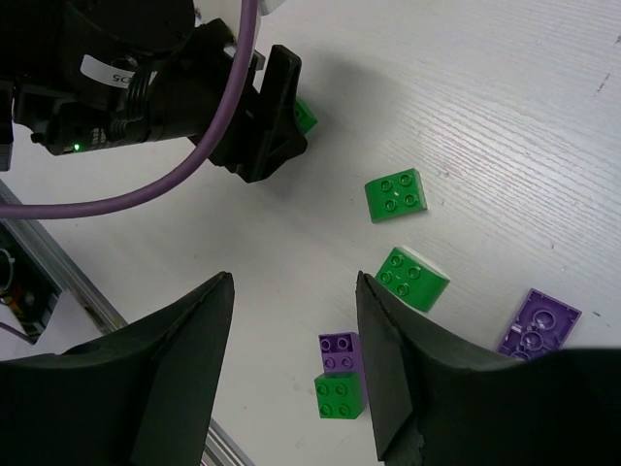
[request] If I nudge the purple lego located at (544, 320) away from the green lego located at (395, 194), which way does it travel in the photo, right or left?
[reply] right
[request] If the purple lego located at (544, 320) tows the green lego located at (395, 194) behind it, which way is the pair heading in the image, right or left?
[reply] right
